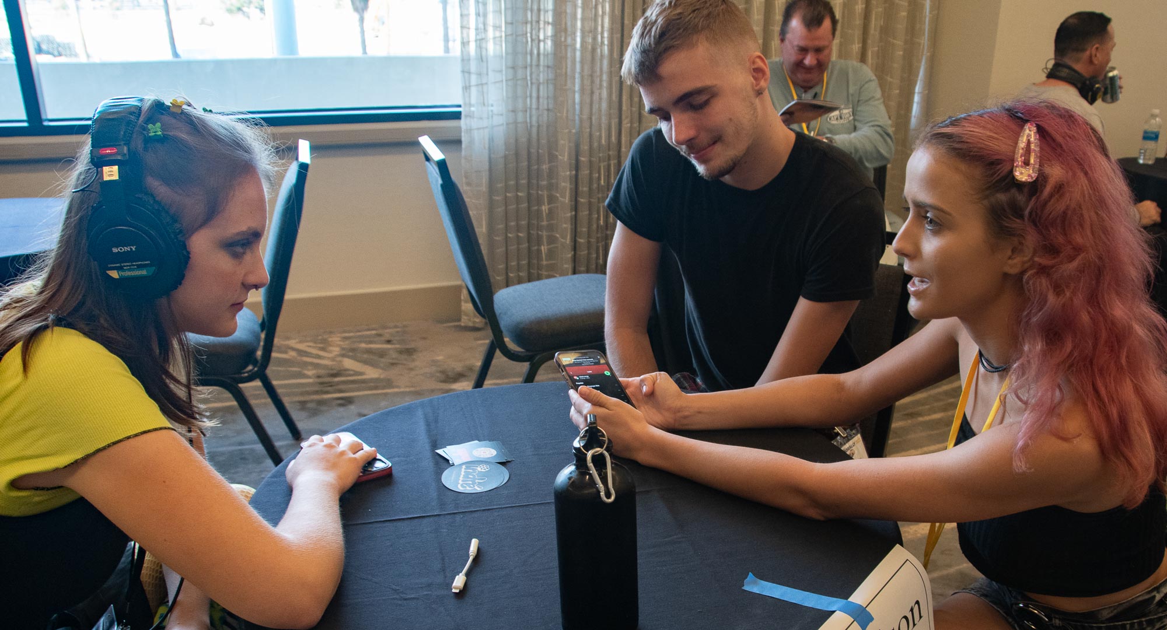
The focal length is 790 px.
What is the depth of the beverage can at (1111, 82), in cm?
371.1
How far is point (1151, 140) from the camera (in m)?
3.951
